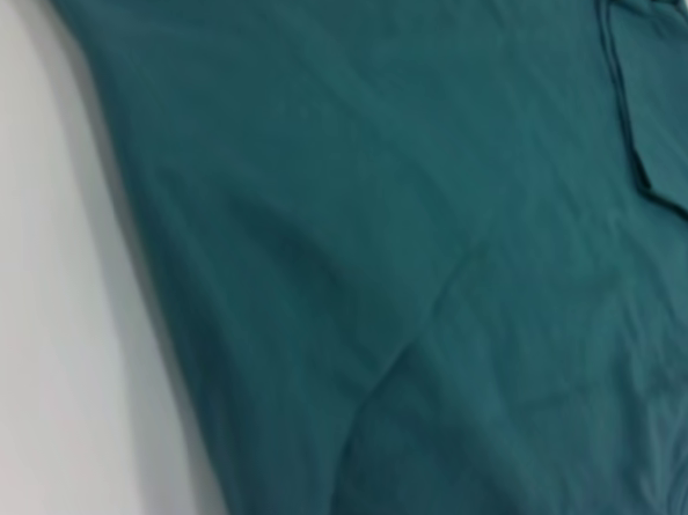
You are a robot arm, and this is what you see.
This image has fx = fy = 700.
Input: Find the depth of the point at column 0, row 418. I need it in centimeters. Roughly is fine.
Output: About 17 centimeters
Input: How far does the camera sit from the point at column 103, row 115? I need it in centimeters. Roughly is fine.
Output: About 22 centimeters
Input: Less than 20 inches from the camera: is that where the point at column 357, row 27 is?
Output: Yes
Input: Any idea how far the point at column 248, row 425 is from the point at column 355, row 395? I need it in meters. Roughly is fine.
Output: About 0.04 meters
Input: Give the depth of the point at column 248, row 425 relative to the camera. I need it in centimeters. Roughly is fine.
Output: About 20 centimeters
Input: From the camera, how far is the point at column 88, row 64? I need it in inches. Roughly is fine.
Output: About 9 inches
